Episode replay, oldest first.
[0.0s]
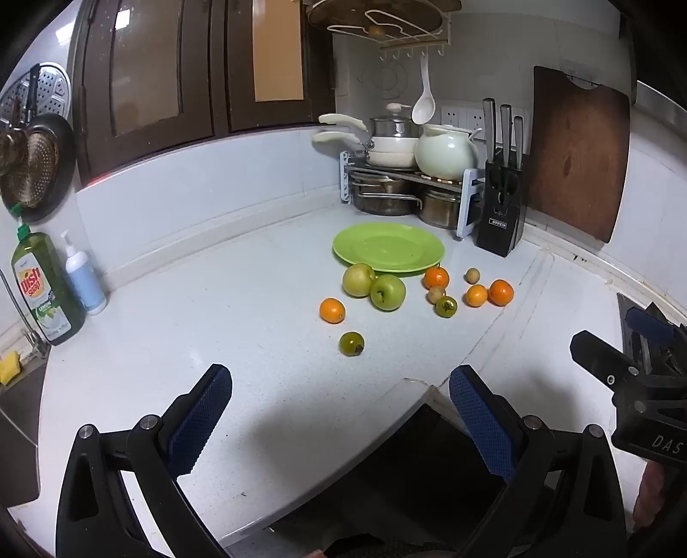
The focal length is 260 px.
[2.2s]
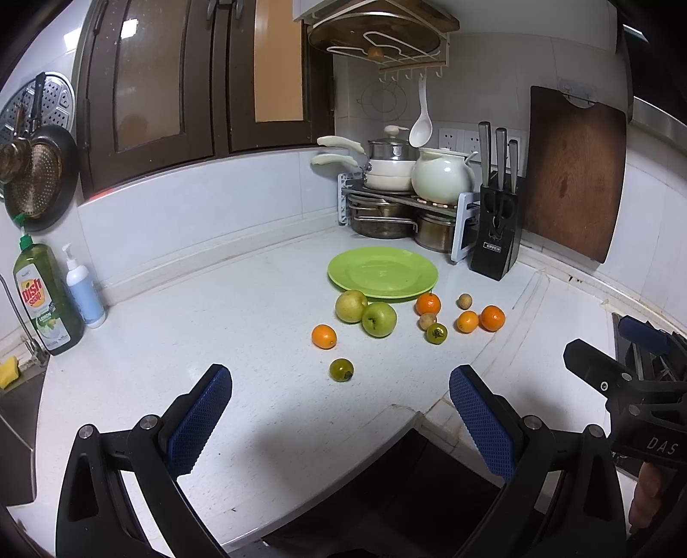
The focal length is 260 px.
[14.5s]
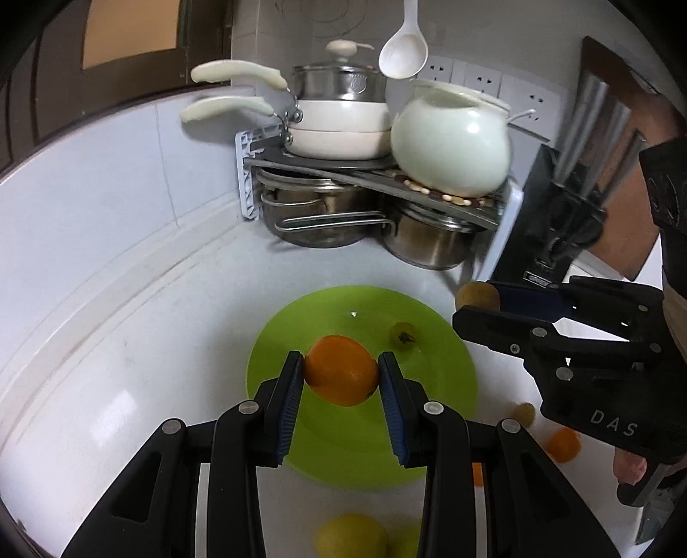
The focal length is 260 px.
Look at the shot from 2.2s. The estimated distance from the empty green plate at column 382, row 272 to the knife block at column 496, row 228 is 0.270 m.
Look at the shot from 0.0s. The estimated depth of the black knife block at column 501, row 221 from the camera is 0.479 m.
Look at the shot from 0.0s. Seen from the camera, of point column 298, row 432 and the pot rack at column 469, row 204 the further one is the pot rack at column 469, row 204.
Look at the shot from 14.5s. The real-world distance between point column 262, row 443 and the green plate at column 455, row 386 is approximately 0.216 m.
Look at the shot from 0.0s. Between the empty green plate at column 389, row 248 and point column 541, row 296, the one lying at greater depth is the empty green plate at column 389, row 248.
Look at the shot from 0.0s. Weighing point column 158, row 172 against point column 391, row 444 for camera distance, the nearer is point column 391, row 444.
